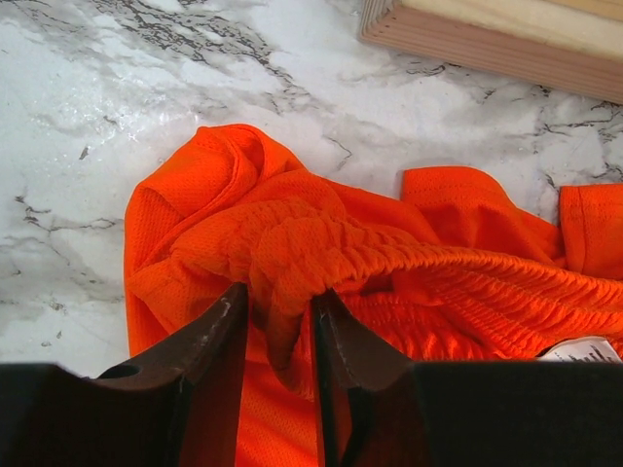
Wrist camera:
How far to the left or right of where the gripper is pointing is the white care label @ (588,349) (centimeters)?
Right by 13.3 centimetres
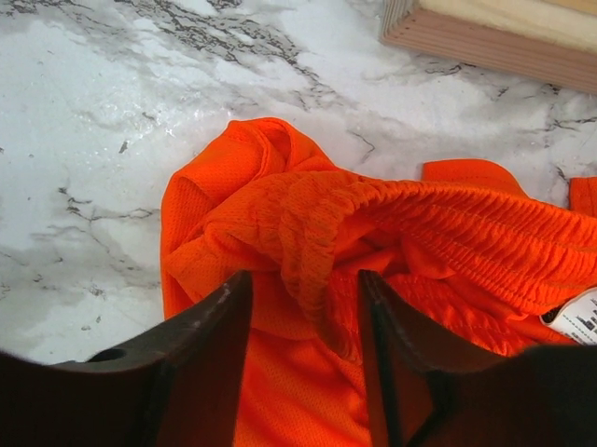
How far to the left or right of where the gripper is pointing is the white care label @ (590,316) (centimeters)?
Right by 13.4 centimetres
